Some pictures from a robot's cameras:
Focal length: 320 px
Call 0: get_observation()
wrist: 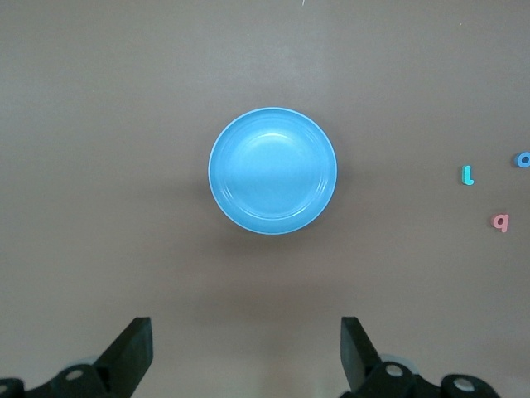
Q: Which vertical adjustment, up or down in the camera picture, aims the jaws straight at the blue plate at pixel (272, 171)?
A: Nudge it up.
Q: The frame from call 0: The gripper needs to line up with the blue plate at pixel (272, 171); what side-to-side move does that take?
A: That's 1.7 centimetres to the right.
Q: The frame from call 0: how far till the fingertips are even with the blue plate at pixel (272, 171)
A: That'd be 35.3 centimetres.
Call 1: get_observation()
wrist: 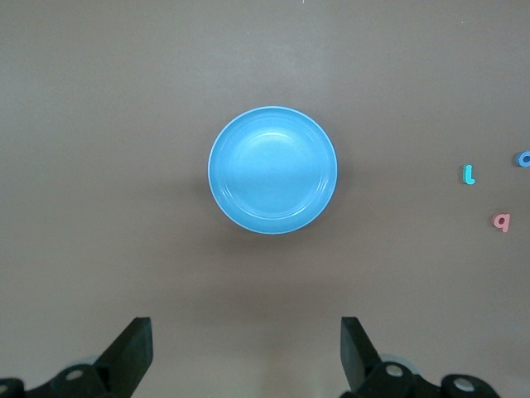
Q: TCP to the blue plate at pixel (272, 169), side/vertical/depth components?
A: To get to the blue plate at pixel (272, 169): 1.8 centimetres to the right, 8.4 centimetres up and 35.0 centimetres forward.
